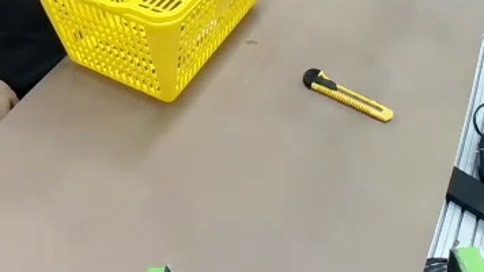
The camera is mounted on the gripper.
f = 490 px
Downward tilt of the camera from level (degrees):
53
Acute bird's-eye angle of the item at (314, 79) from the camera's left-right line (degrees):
35
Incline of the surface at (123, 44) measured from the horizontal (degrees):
80
